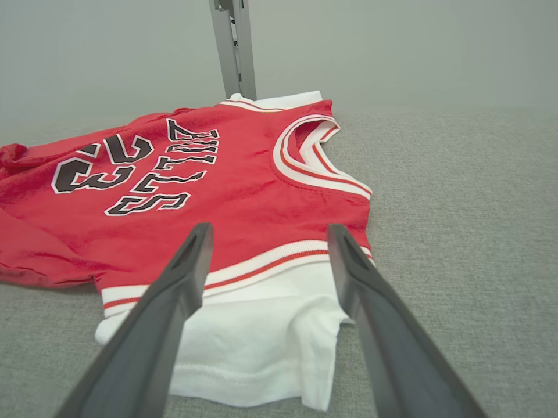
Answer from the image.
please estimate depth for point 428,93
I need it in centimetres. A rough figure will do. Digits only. 67
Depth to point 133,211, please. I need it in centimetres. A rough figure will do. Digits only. 23
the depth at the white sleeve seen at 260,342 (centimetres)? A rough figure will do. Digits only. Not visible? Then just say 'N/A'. 15
